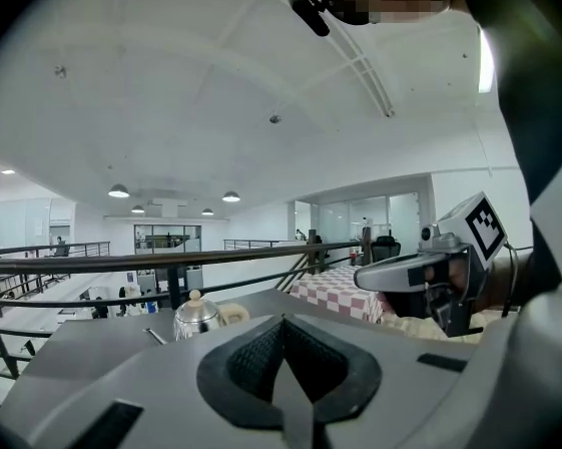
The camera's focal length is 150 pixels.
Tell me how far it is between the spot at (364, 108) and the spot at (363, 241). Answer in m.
about 2.64 meters
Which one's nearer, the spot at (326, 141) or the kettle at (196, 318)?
the kettle at (196, 318)
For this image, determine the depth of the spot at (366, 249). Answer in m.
about 2.56 meters
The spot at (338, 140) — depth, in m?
about 3.13 meters
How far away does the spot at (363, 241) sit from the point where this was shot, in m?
about 2.64 meters
